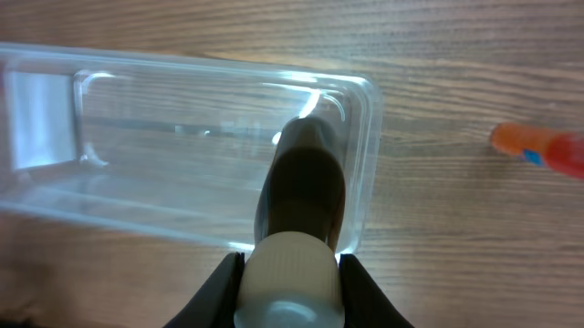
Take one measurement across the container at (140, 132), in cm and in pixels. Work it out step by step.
True size ≈ 20.3 cm
Edge pixels: (175, 238), (193, 58)
Size in the image = √((193 − 175)² + (238 − 58)²) = 181 px
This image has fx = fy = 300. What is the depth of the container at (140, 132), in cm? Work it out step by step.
Distance = focal length × true size ÷ size in the image = 300 × 20.3 ÷ 181 = 33.6 cm
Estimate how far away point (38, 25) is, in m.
0.314
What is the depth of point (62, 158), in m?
0.345
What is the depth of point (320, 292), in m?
0.075
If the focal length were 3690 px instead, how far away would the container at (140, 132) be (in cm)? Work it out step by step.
Distance = focal length × true size ÷ size in the image = 3690 × 20.3 ÷ 181 = 413.9 cm
